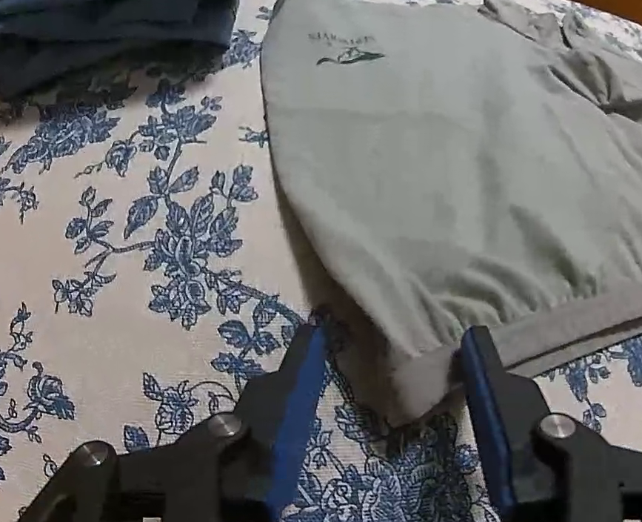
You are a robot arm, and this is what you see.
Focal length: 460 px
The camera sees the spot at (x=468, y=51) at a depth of 24.9 cm.
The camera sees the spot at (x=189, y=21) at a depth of 18.2 cm.
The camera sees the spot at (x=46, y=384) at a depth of 11.2 cm.
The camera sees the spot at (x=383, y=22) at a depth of 25.4 cm.
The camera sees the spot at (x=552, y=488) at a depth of 6.3 cm.
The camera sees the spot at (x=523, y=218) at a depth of 16.2 cm.
